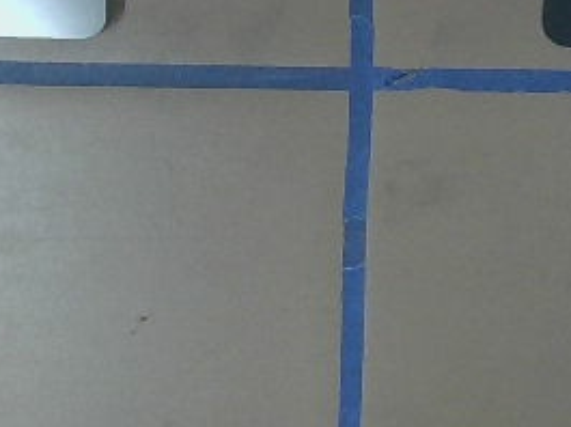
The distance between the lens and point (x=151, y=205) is 17.3 inches.
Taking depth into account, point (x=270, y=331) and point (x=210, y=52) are 5.0 inches apart.
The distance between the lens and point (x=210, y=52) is 16.5 inches.
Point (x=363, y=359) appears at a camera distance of 18.0 inches.
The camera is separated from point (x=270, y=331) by 17.9 inches.
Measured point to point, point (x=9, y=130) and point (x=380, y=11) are 6.5 inches apart.
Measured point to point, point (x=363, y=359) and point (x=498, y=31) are 6.2 inches apart.
